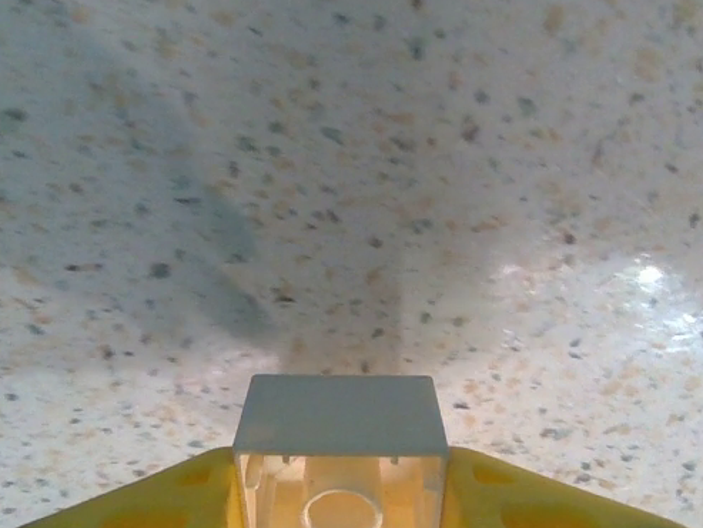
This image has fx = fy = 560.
Is the cream-white brick at x=340, y=417 out past 2 inches from the camera? (Y/N)
Y

The surface at x=27, y=280 — depth? Give it in inches. No need to be exact. Digits only.
4

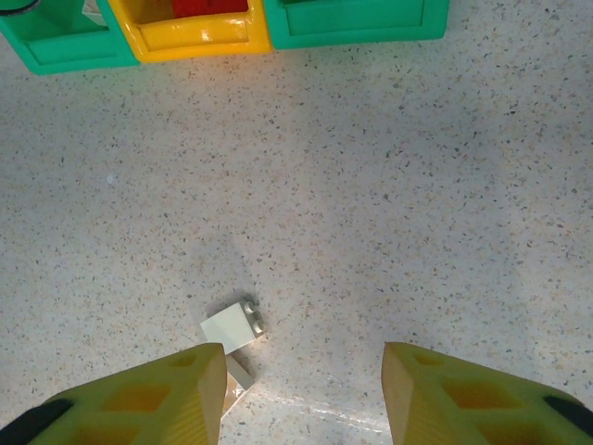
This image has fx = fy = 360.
Is the surface at x=238, y=305 out past 20 inches from the camera? (Y/N)
N

The cream lego at x=233, y=326 — depth? Give it in inches. No need to be exact. Digits only.
11

